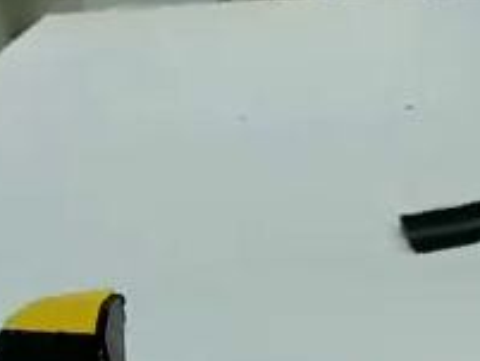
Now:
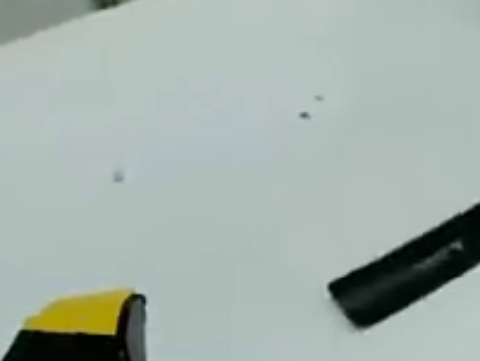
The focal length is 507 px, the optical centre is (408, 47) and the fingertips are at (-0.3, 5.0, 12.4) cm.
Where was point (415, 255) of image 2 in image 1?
[475, 213]
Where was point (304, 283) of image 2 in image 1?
[376, 216]
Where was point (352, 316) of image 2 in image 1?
[414, 244]
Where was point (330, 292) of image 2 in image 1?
[401, 222]
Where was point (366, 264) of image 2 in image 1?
[436, 209]
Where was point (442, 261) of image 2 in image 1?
out of view
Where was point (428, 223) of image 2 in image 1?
out of view
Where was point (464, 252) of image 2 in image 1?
out of view
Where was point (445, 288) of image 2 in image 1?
out of view
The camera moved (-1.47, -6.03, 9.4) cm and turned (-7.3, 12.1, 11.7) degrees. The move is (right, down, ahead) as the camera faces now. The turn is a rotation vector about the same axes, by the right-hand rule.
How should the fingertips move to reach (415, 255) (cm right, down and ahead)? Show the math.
Same point in image 1: (475, 213)
Lens distortion: noticeable, but triangulation still works here
With the camera's turn undone = (475, 213) rotated by (7.3, -12.1, -11.7) degrees = (392, 137)
Shift in y = 137 - 255 = -118 px
Pixels from centre = 137 - 47 = 90 px
Depth = (focal length * move down - pixels from centre * move ahead) / shift = (507 * (-6.03) - 90 * 9.4) / (-118) = (-3057.21 - 846) / (-118) = -3903.21 / (-118) = 33.1 cm
Right of the camera ~ 0.5 cm
Down from the camera ~ 14.4 cm
Offset = (right, down, depth) - fingertips = (0.5, 14.4, 33.1) - (-0.3, 5.0, 12.4) = (0.8, 9.4, 20.7) cm
Would closing now pinch that exact spot? no
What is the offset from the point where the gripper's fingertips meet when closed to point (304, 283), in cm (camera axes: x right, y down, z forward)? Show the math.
Same point in image 1: (376, 216)
Lens distortion: too large to triangulate
Estimated depth ~ 31.7 cm
Right of the camera ~ -7.2 cm
Down from the camera ~ 16.2 cm
Offset = (right, down, depth) - fingertips = (-7.2, 16.2, 31.7) - (-0.3, 5.0, 12.4) = (-6.9, 11.2, 19.3) cm
Would closing now pinch that exact spot? no
